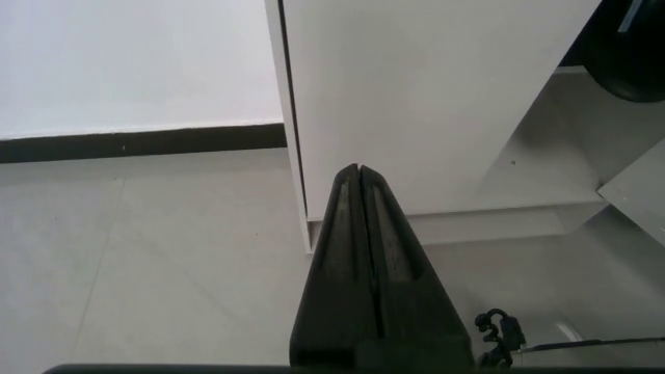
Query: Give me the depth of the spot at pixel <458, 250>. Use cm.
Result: 69.9 cm
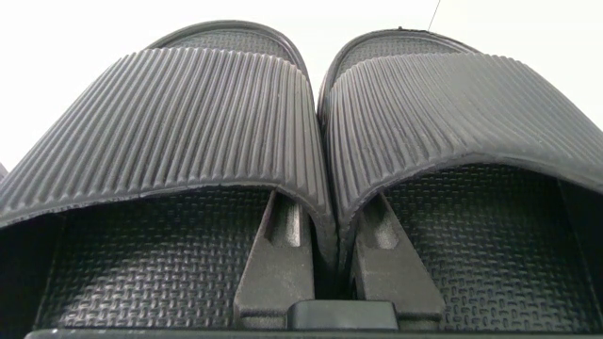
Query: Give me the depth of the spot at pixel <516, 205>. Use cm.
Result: 9.9 cm
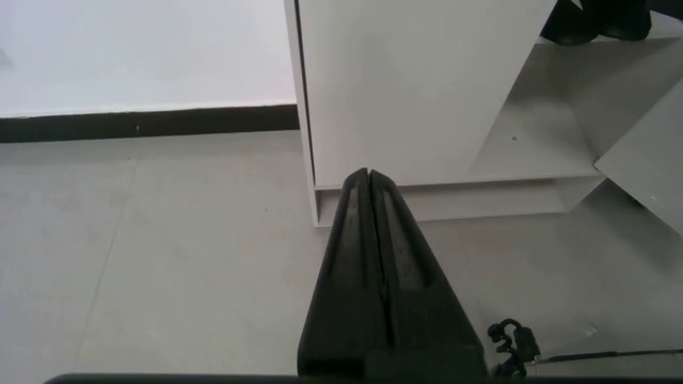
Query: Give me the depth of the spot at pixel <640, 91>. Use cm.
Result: 54.2 cm
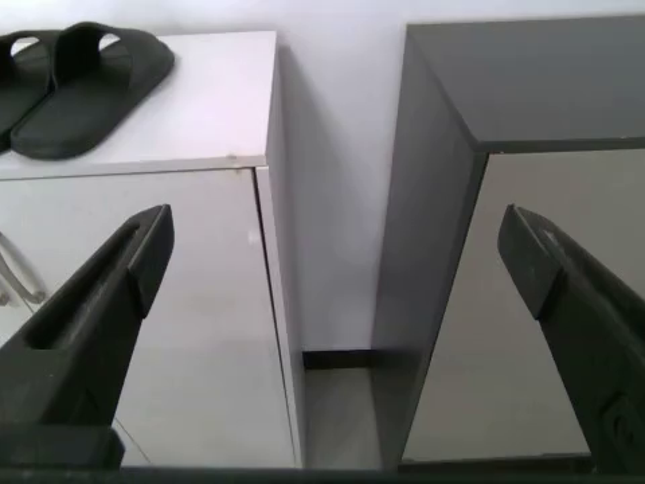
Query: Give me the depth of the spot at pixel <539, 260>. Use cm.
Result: 10.6 cm
